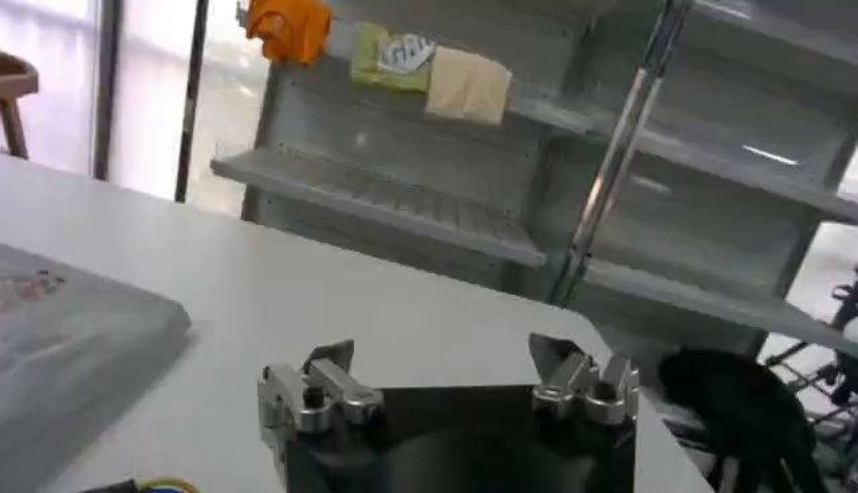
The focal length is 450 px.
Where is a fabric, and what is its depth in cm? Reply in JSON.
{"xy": [290, 23], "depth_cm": 101.0}
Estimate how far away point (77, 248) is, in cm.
42.3
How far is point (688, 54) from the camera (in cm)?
138.8
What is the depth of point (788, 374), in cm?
169.1
